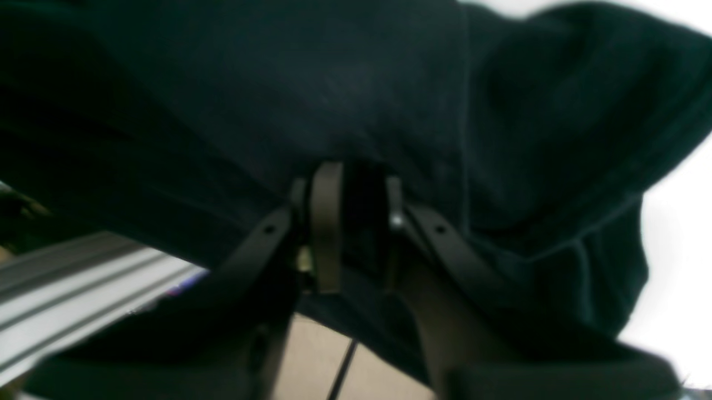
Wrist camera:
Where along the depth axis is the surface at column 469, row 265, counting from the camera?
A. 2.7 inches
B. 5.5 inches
A
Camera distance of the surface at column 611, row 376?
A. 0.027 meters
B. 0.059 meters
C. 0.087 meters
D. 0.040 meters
D
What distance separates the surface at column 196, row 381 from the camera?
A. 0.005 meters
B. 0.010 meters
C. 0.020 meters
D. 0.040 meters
D
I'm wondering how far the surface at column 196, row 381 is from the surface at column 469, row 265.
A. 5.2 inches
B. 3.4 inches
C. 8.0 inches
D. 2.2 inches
D
